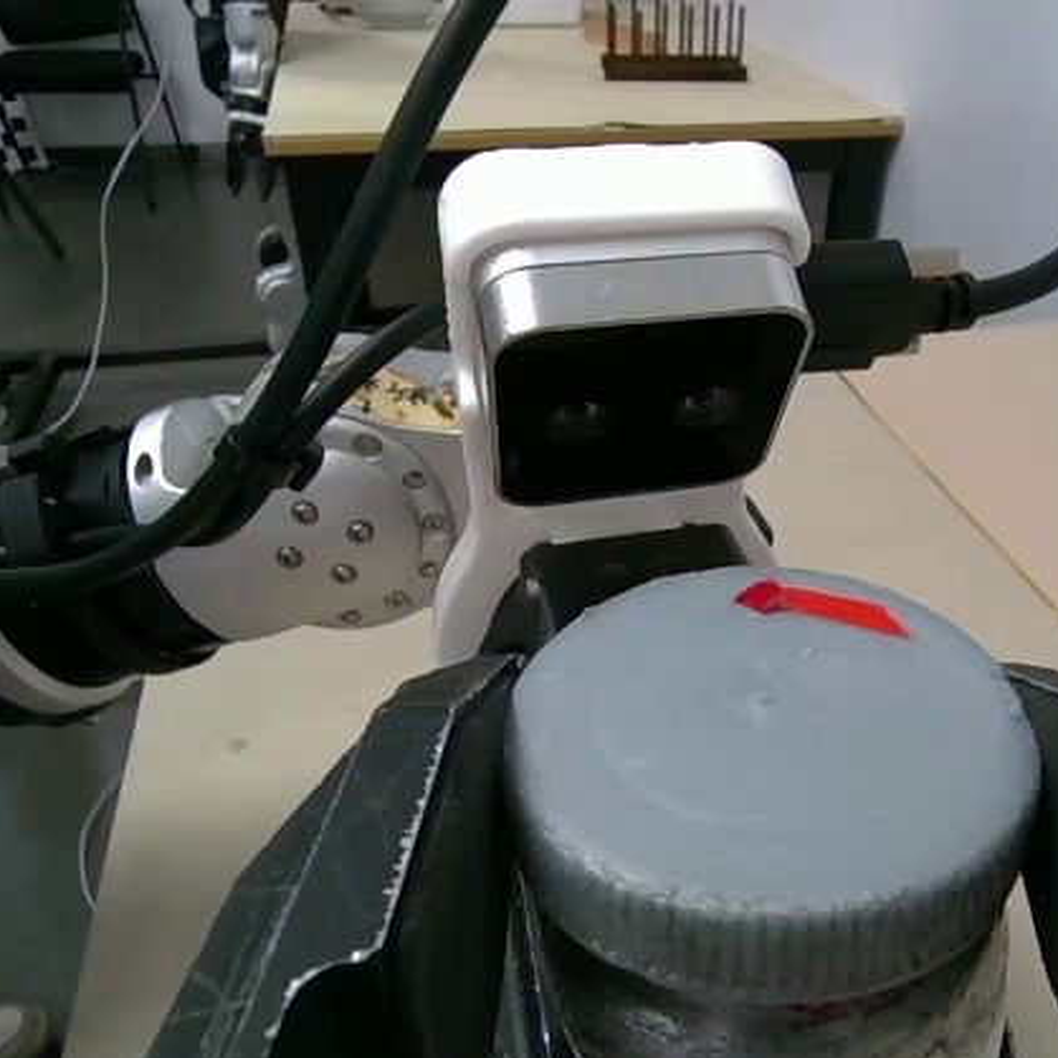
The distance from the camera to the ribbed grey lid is 80 millimeters.
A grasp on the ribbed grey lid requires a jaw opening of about 44 millimeters.
